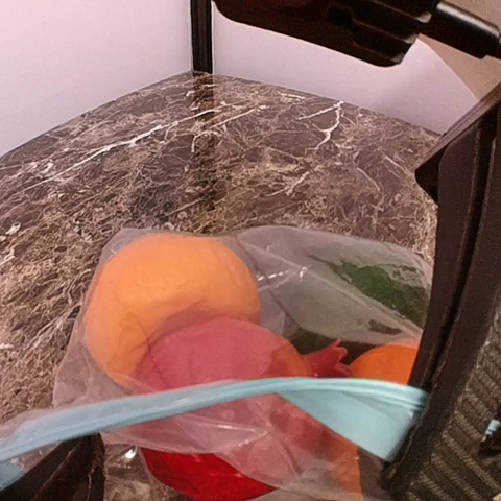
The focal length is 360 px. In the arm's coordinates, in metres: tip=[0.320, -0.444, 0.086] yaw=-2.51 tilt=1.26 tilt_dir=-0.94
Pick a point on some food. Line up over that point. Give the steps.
Food: pixel (166, 279)
Spot straight below the gripper: (230, 486)
Gap right in the image: about -0.026 m
Gap up in the image: about 0.069 m
Image right, in the arm's axes = (cos(yaw), sin(yaw)) = (cos(-2.51), sin(-2.51)) = (-0.807, -0.590)
Image up, in the arm's axes = (-sin(yaw), cos(yaw)) = (0.590, -0.807)
Move = gap right * image right + gap up * image up = -0.026 * (-0.807, -0.590) + 0.069 * (0.590, -0.807) = (0.062, -0.040) m
Goal = tip + move = (0.320, -0.444) + (0.062, -0.040) = (0.382, -0.484) m
Distance to move = sqrt(0.062^2 + (-0.040)^2) = 0.074 m
Lined up before moving (within 0.02 m)? 0.074 >= 0.02, so no
